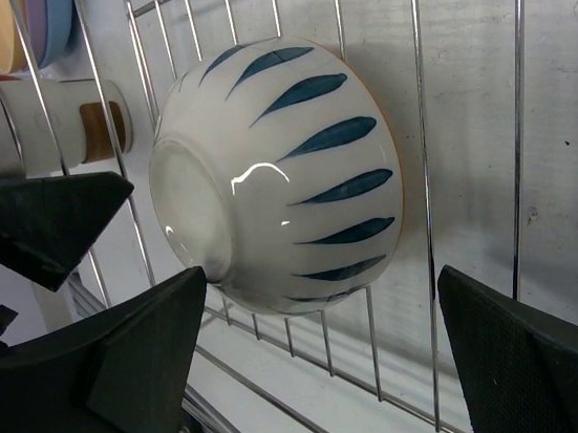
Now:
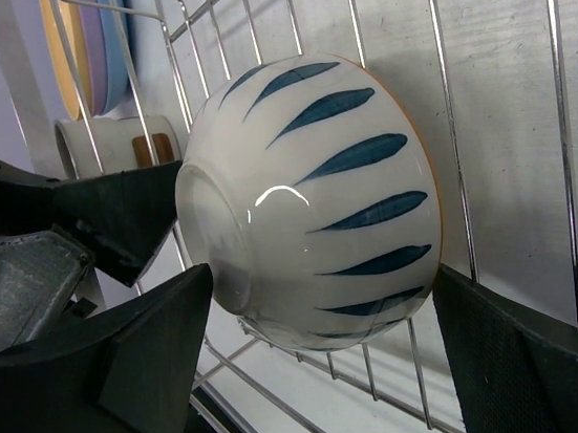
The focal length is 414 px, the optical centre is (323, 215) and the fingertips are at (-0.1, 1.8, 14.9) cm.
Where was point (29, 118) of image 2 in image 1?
out of view
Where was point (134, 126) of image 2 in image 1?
[82, 92]
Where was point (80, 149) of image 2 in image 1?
[19, 110]
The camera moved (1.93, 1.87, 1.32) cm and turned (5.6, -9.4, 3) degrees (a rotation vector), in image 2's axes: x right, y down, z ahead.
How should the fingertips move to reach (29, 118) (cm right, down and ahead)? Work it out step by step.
Match in image 1: out of view, so can't triangulate
Estimated depth ≈ 22.0 cm
Right of the camera ≈ -15.8 cm
Down from the camera ≈ -5.2 cm
From the fingertips = (right, down, depth) − fingertips = (-15.8, -5.2, 22.0) − (-0.1, 1.8, 14.9) = (-15.7, -7.0, 7.1) cm
Between the fingers? no
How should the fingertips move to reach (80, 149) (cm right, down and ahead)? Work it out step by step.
Match in image 1: (19, 110)
Lens distortion: small
With the camera's turn undone = (19, 110) rotated by (-5.6, 9.4, -3) degrees = (114, 173)
Disparity in x = 114 − 80 = 34 px
Pixels from centre = 114 − 323 = -209 px
Depth = (focal length × move right − pixels from centre × move ahead) ÷ disparity = (414 × 1.93 − (-209) × 1.32) ÷ 34 = (799.02 − (-275.88)) ÷ 34 = 1074.9 ÷ 34 = 31.6 cm
Right of the camera ≈ -18.8 cm
Down from the camera ≈ -5.1 cm
From the fingertips = (right, down, depth) − fingertips = (-18.8, -5.1, 31.6) − (-0.1, 1.8, 14.9) = (-18.7, -6.9, 16.7) cm
Between the fingers? no
